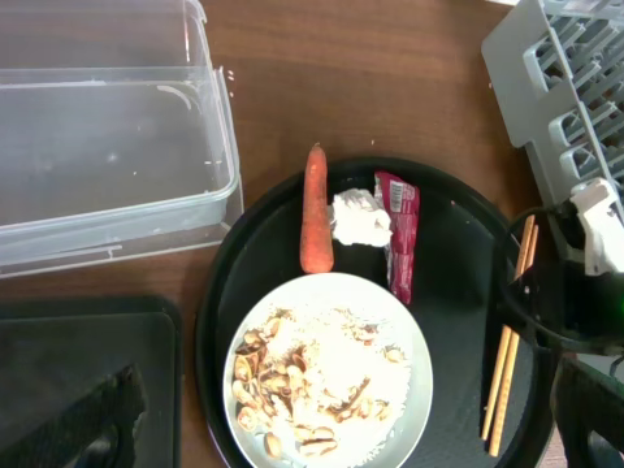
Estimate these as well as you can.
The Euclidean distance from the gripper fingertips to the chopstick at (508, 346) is 344 mm.
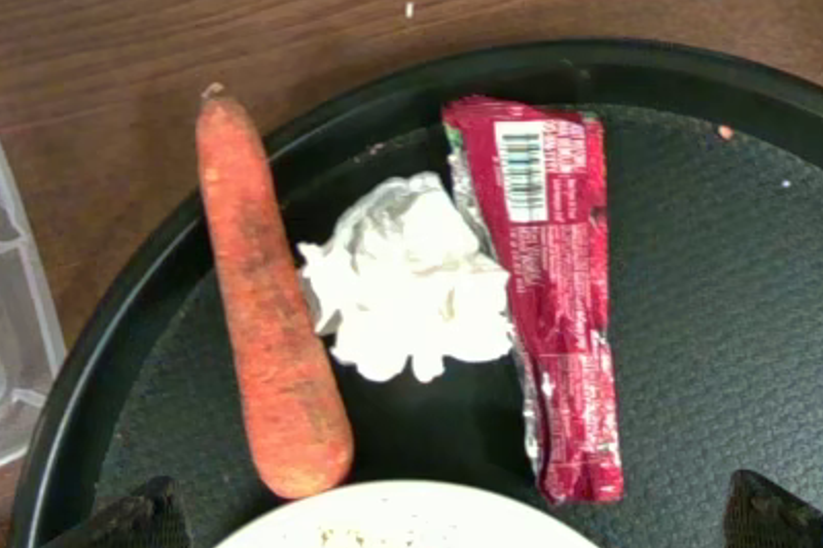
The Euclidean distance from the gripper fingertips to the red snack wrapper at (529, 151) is 148 mm.
